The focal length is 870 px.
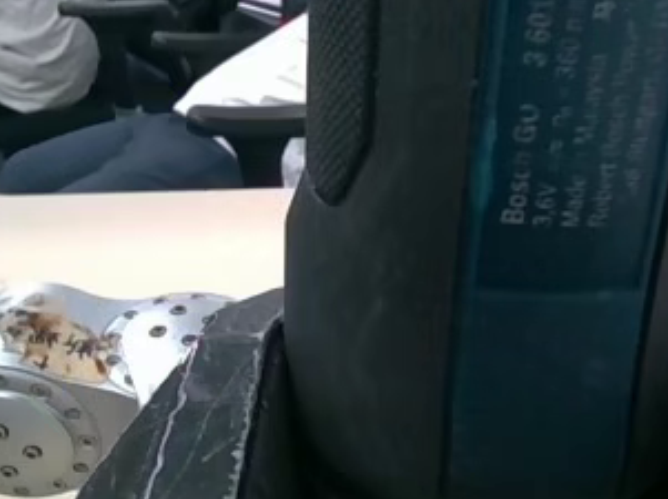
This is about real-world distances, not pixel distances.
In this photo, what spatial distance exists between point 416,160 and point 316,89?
0.033ft

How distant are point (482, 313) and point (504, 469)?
0.014m

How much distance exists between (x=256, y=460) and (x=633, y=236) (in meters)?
0.031

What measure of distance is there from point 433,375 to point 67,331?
0.747ft

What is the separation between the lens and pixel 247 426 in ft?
0.213

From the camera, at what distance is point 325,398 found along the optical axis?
0.235ft

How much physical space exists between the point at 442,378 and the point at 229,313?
0.024m

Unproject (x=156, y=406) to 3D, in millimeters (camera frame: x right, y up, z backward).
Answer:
(-13, -12, -70)

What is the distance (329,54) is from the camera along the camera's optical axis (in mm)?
62

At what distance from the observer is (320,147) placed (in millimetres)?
65

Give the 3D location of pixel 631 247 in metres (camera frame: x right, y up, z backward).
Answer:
(0.021, 0.000, -0.060)

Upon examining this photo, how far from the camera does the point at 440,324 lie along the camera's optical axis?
0.207 ft

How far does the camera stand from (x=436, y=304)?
63 millimetres

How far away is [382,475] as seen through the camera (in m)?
0.071

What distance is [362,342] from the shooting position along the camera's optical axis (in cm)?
6.7

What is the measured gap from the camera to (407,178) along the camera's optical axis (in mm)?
61

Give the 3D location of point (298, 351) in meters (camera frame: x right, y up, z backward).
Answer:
(-0.003, -0.008, -0.073)
